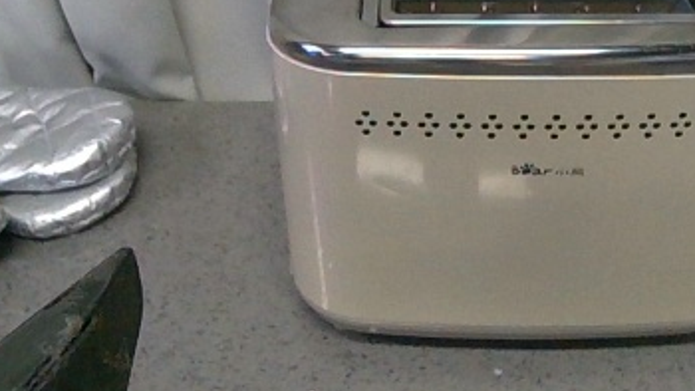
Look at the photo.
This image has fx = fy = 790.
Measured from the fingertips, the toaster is ten inches away.
